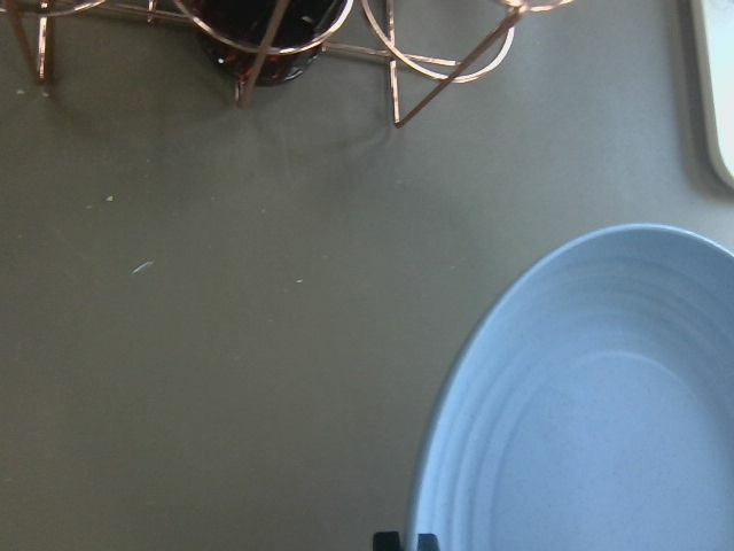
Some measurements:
<question>Give the 3D distance separating pixel (660, 452) and pixel (592, 107). Tell me briefly.</question>
<answer>Close to 24.5 cm.</answer>
<question>Say the depth of pixel (660, 452). Answer in a sentence.</question>
<answer>That's 22.0 cm.</answer>
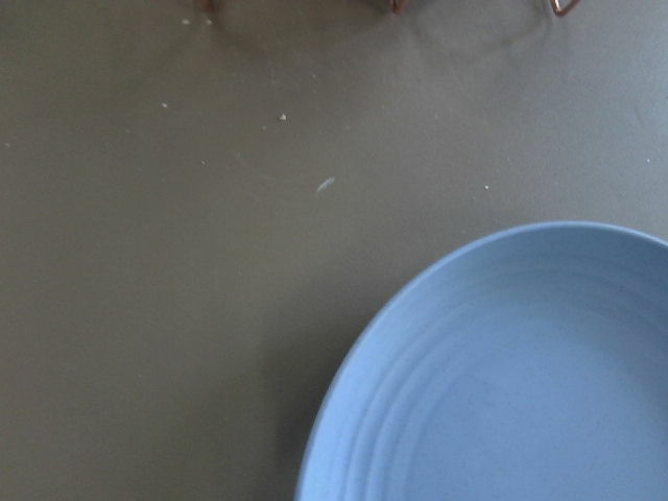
<question>Give the 3D distance separating pixel (36, 434) and pixel (447, 33). Tell me briefly.</question>
<answer>Close to 24.2 cm.</answer>
<question>Say the depth of pixel (464, 133). Answer in a sentence.</question>
<answer>That's 22.6 cm.</answer>
